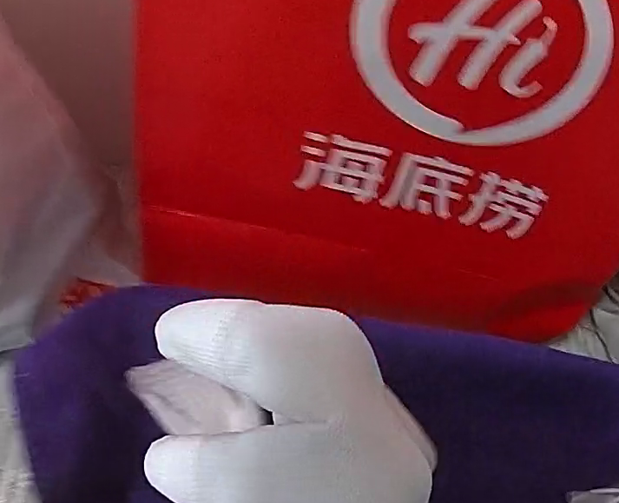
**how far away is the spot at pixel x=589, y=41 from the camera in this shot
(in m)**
Estimated at 0.155 m.

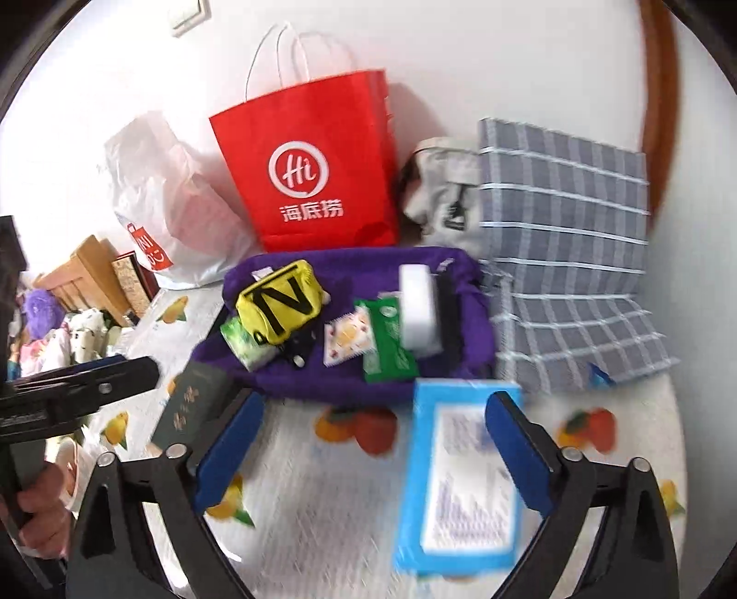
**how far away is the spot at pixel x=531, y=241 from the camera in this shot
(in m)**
Estimated at 0.285 m.

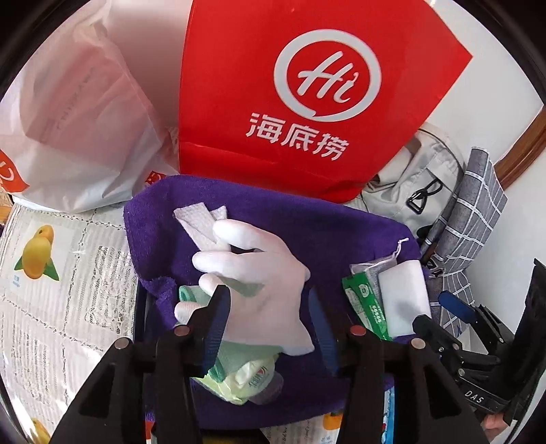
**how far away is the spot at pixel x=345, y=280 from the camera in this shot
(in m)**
Estimated at 0.218 m.

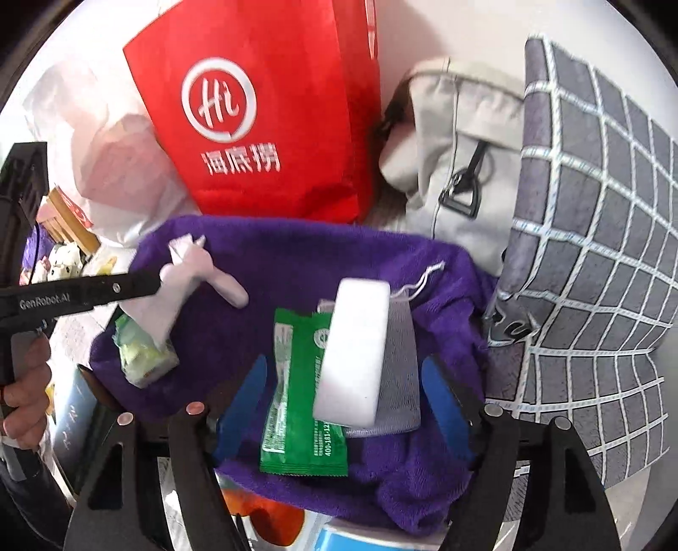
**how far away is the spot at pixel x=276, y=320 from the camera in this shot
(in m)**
Estimated at 0.199 m.

